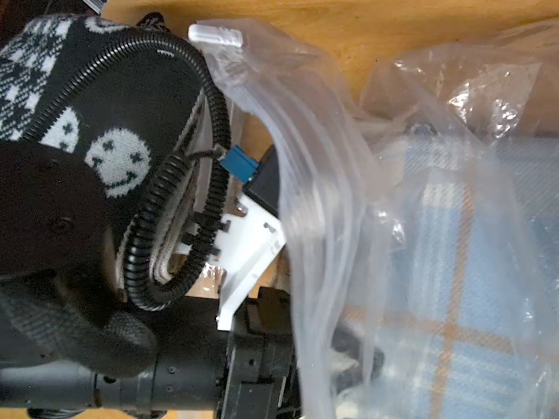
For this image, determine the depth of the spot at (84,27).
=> I'd estimate 40.3 centimeters.
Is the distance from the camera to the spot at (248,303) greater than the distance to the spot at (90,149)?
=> No
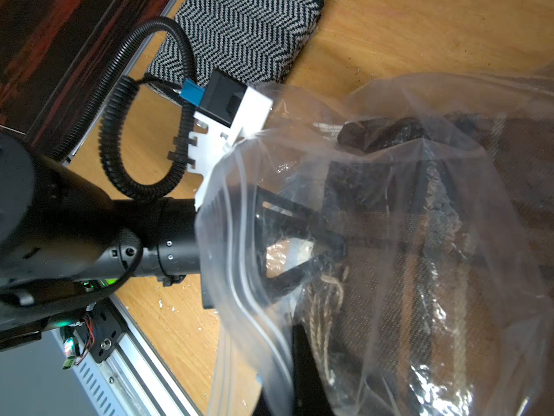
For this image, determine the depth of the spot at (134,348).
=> I'd estimate 37.3 centimeters.
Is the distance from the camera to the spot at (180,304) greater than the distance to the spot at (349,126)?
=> Yes
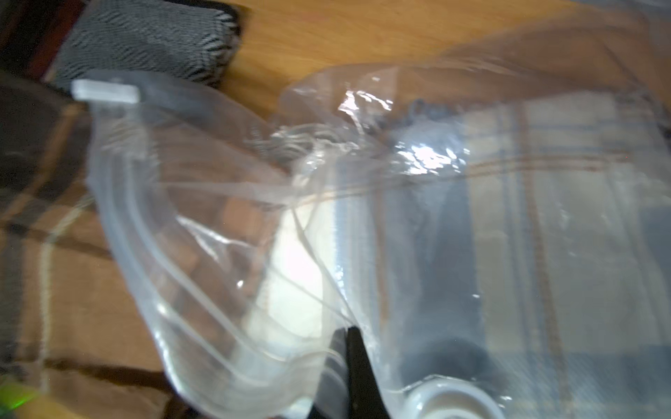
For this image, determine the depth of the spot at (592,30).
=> I'd estimate 27.1 centimeters.
